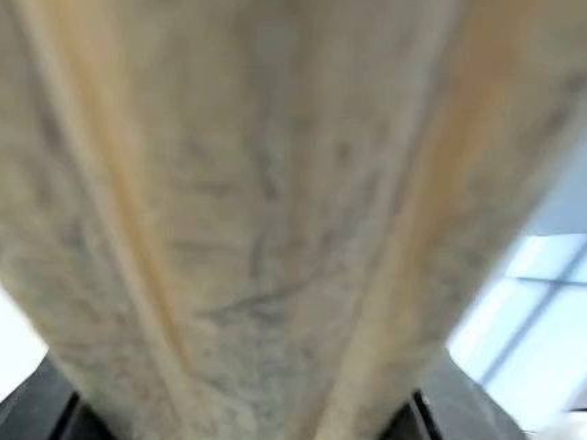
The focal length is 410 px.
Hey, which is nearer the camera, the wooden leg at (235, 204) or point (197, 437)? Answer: The wooden leg at (235, 204)
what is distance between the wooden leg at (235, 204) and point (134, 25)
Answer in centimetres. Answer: About 1.4 centimetres
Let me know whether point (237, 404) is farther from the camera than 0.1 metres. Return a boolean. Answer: False
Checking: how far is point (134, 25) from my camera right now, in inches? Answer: About 1.1 inches
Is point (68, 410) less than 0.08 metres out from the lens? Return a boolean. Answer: True
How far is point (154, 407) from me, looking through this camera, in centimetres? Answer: About 5.4 centimetres
